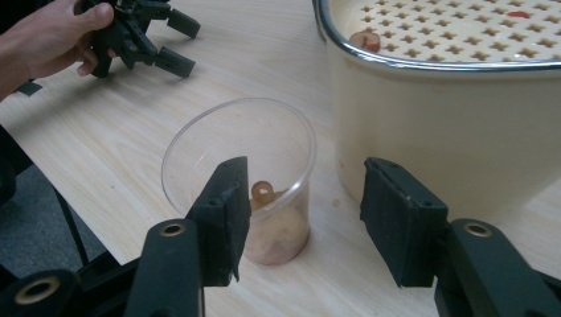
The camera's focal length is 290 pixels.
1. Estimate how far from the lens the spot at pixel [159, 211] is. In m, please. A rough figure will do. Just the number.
0.24
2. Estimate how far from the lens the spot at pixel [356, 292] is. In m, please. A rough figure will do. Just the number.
0.18
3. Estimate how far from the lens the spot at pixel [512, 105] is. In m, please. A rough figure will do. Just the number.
0.10
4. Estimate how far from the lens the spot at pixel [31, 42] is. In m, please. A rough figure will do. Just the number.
0.30
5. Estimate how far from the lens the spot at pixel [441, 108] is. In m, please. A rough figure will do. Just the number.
0.11
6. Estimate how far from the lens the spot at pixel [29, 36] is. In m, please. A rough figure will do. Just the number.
0.30
